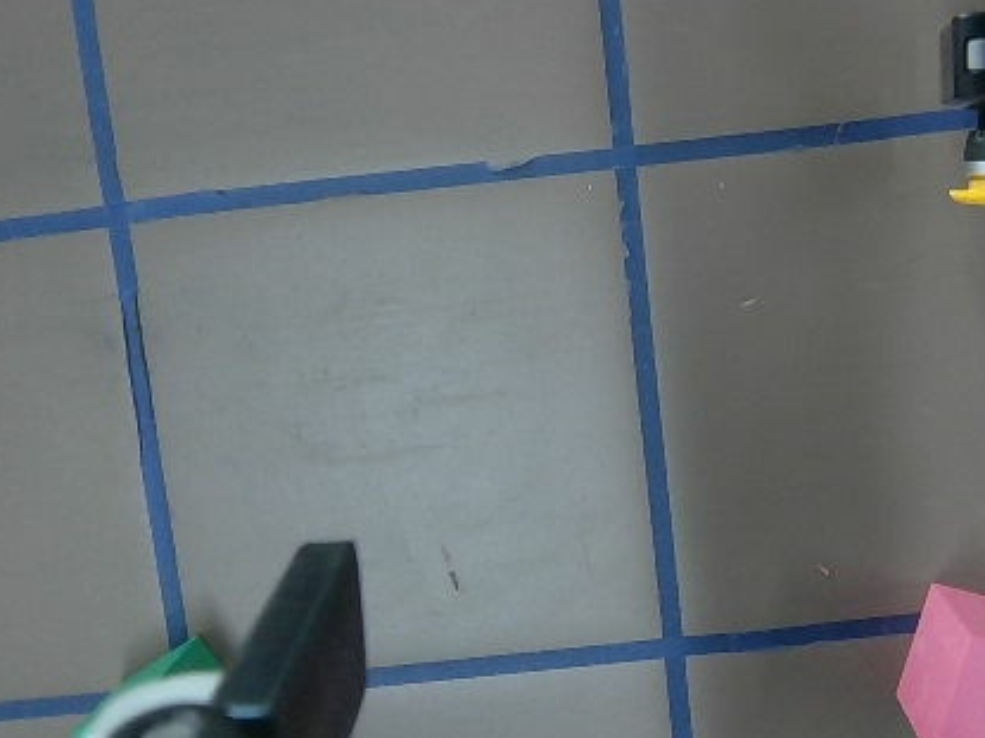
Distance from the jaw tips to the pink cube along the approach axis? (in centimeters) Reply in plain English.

28.0 centimeters ahead.

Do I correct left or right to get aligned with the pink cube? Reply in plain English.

Right, judging by the image.

